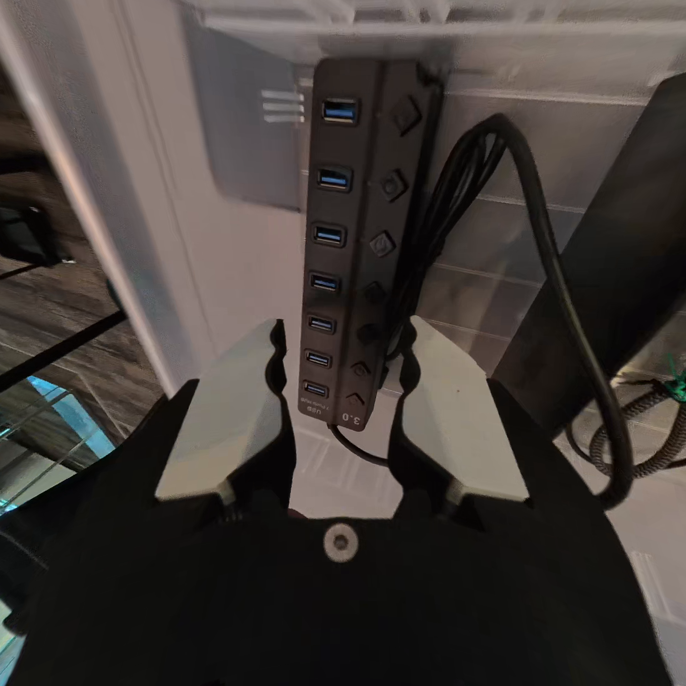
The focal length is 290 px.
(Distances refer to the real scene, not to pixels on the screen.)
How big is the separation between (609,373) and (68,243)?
2.003 metres

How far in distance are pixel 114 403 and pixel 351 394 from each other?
3082 millimetres

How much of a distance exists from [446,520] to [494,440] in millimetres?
22

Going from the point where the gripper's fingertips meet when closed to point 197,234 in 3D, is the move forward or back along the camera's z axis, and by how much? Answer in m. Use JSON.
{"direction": "forward", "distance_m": 0.054}

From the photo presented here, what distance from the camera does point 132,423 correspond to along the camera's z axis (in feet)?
8.665

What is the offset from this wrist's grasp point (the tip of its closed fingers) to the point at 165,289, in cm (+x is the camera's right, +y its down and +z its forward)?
(-11.1, -2.3, 3.8)

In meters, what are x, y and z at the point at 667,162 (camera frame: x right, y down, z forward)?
(0.089, -0.049, 0.079)

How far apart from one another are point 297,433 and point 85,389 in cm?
322.0

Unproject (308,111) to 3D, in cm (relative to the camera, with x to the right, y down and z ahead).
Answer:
(-1.6, -10.6, 13.2)

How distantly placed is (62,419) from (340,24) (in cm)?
472.2

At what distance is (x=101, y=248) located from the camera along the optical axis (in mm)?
82

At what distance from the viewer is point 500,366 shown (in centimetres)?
16.8

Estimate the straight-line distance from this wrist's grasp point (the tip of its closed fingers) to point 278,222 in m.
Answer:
0.077

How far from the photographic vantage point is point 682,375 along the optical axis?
0.447 ft

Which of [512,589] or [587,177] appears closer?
[512,589]

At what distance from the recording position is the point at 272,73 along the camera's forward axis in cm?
12.9

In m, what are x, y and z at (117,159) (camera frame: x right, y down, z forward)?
(-0.080, -0.065, 0.102)

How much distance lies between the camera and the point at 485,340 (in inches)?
6.66

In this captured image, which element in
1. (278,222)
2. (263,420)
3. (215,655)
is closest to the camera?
(215,655)

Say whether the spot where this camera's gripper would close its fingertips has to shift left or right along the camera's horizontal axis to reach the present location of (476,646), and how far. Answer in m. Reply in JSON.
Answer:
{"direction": "right", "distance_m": 0.017}

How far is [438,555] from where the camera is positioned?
1.86 inches

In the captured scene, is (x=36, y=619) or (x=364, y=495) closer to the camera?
(x=36, y=619)

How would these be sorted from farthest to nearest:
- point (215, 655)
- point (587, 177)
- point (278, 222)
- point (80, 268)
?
point (80, 268)
point (278, 222)
point (587, 177)
point (215, 655)

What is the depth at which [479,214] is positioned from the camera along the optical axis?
0.133 meters

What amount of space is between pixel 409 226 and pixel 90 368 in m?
2.878

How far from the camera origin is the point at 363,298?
0.449ft
